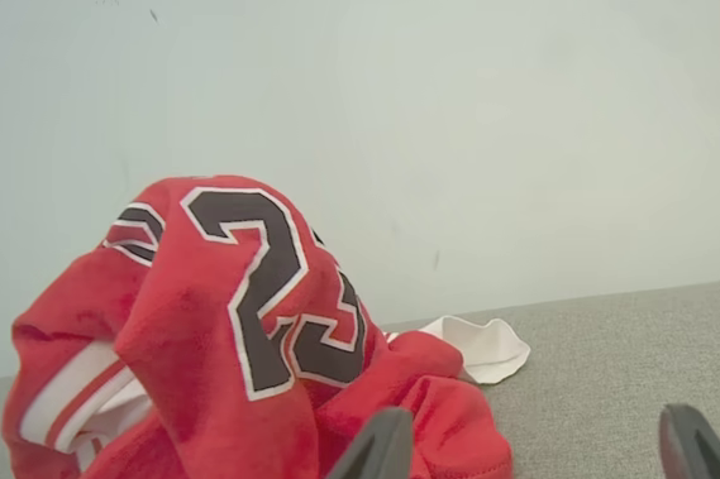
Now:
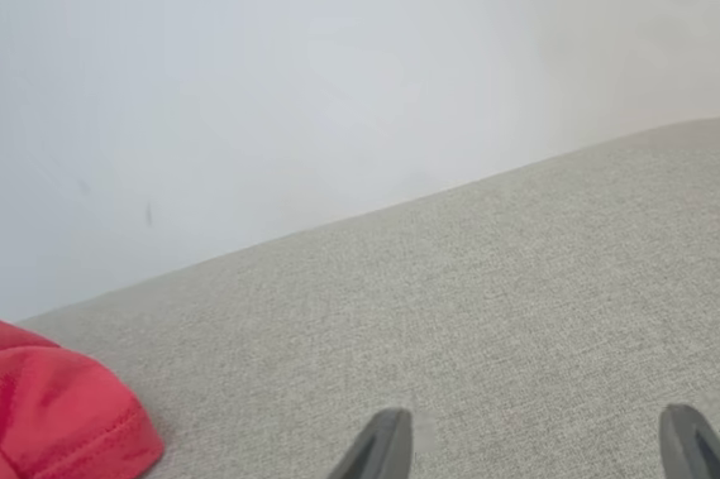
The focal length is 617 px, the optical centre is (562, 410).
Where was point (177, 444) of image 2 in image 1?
[519, 470]
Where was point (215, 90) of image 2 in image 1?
[521, 168]
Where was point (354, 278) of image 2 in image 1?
[649, 355]
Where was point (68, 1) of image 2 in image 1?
[429, 83]
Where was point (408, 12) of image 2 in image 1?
[698, 123]
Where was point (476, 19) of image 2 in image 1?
out of view
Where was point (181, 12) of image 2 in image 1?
[513, 102]
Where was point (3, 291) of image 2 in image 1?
hidden
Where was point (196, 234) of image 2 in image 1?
[471, 281]
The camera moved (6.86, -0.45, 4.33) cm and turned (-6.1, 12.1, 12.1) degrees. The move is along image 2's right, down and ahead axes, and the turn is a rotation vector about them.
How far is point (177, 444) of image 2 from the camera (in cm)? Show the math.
Match in image 1: (519, 470)
Lens distortion: small
Corrected for the turn = (519, 470) rotated by (6.1, -12.1, -12.1) degrees = (393, 427)
Disparity in x = 393 - 177 = 216 px
Pixels from centre = 393 - 562 = -169 px
Depth = (focal length × move right - pixels from centre × move ahead) / disparity = (617 × 6.86 - (-169) × 4.33) / 216 = (4232.62 - (-731.77)) / 216 = 4964.39 / 216 = 23.0 cm
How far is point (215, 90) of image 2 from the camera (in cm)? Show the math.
Match in image 1: (521, 168)
Lens distortion: too large to triangulate
Depth by eye ≈ 47.2 cm
